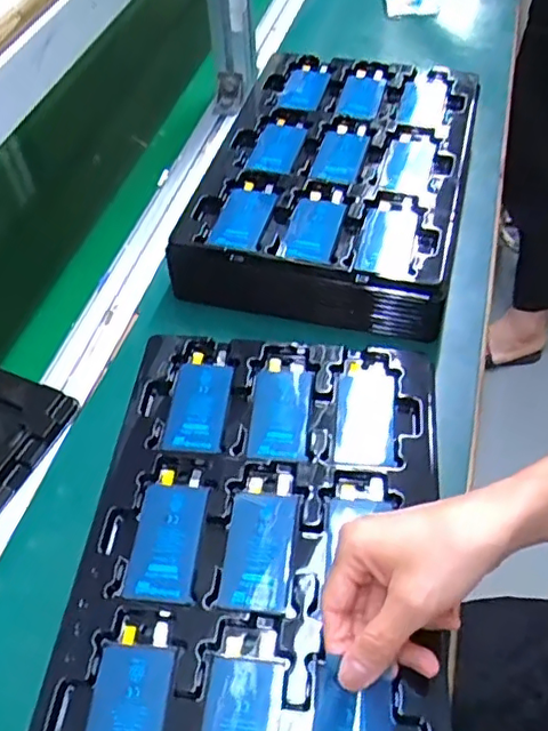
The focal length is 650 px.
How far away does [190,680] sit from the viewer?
0.37 m

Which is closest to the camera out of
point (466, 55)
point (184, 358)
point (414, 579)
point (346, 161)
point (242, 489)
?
point (414, 579)

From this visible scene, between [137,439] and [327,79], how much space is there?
424 millimetres

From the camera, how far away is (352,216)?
1.812 feet

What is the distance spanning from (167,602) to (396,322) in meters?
0.28

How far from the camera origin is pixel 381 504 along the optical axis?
432 millimetres

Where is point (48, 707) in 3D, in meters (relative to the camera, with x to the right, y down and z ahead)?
(-0.126, 0.190, 0.356)

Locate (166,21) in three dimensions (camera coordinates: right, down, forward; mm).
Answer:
(-133, -424, 822)

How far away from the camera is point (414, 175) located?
57.6 cm

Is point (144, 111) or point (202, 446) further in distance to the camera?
point (144, 111)

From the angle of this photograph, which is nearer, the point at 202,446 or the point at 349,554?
the point at 349,554

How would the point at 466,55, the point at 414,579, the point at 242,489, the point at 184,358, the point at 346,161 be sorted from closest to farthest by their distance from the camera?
1. the point at 414,579
2. the point at 242,489
3. the point at 184,358
4. the point at 346,161
5. the point at 466,55

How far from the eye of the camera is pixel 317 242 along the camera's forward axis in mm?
535

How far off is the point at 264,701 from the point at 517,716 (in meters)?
0.19

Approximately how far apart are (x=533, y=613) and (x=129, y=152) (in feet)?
1.98

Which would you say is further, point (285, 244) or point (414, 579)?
point (285, 244)

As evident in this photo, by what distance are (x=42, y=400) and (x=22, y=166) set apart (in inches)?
21.58

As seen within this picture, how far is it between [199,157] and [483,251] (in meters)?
0.33

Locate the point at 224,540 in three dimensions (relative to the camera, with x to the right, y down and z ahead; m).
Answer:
(-0.033, 0.116, 0.425)

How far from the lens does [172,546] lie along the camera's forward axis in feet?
1.38

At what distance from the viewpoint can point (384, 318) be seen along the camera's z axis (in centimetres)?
53.2

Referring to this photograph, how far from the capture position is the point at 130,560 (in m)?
0.42

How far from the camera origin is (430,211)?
1.772ft
